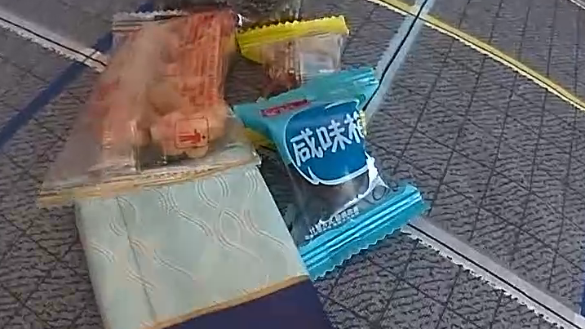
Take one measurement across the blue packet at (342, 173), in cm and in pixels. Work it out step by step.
Physical size: about 5.1 cm
Endpoints: (302, 86), (374, 243)
Size in the image = sqrt((374 - 302)^2 + (243 - 86)^2) = 173 px
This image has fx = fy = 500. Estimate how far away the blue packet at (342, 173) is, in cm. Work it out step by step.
Depth = focal length * physical size / size in the image = 500 * 5.1 / 173 = 14.7 cm
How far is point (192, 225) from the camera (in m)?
0.130
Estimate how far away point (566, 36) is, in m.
0.218
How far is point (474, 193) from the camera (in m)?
0.161
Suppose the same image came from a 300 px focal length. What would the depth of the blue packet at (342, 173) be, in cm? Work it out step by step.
Depth = focal length * physical size / size in the image = 300 * 5.1 / 173 = 8.8 cm
